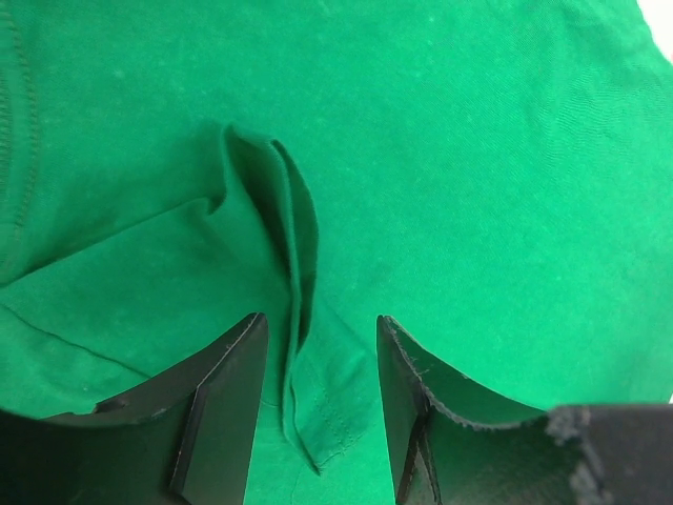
Depth check: which is nearer the camera, the surface at (602, 268) or the surface at (51, 220)?
The surface at (51, 220)
The surface at (100, 45) or the surface at (548, 227), which one's closer?
The surface at (100, 45)
Which is closer to where the photo was taken from, the surface at (494, 182) or the surface at (42, 392)?
The surface at (42, 392)
Estimate the distance between the camera and the surface at (436, 153). Answer in m.
0.208 m
How far is it from the surface at (548, 227) over to the surface at (100, 45)? Answer in m.
0.256 m
